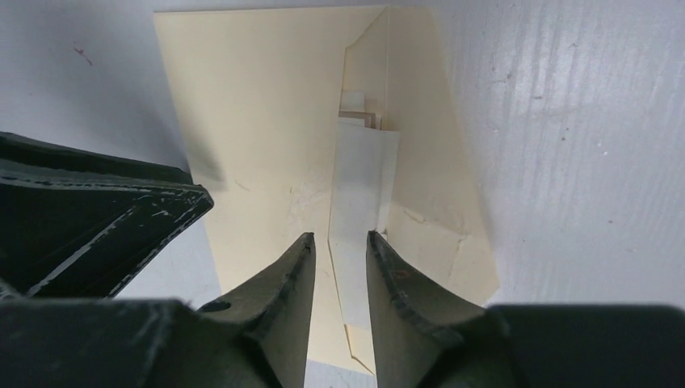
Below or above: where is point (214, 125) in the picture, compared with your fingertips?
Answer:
above
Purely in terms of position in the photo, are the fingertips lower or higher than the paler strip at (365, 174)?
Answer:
lower
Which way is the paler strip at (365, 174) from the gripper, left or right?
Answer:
right
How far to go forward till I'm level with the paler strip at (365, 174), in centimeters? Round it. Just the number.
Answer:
3
